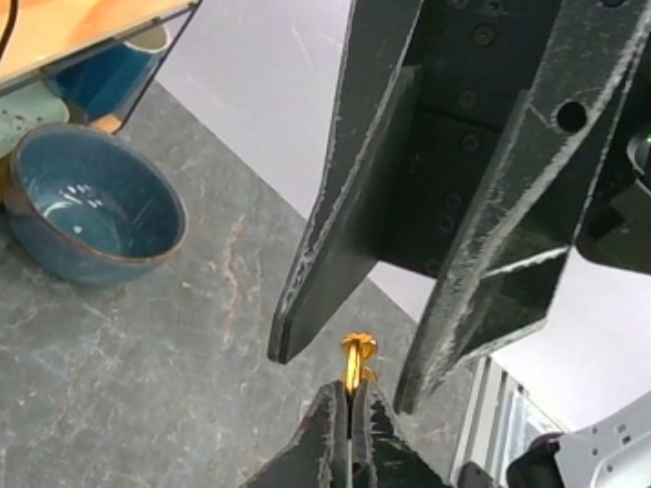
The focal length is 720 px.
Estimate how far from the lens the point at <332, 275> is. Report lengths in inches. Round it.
7

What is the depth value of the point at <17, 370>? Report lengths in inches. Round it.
19

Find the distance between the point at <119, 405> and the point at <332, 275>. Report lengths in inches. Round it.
16

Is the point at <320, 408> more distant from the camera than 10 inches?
Nope.

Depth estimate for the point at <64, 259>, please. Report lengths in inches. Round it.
21

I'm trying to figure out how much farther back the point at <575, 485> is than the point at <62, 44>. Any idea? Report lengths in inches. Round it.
3

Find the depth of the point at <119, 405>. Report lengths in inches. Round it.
21

